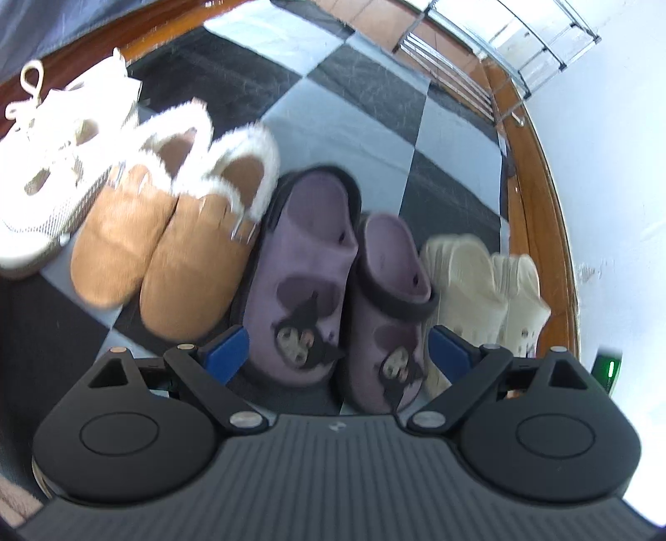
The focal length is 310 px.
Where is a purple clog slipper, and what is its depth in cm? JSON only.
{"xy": [391, 295], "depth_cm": 32.1}
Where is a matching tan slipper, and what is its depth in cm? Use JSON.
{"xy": [204, 246], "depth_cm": 27.1}
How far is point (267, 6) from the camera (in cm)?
60.5
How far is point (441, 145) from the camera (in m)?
0.662
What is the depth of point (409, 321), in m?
0.338
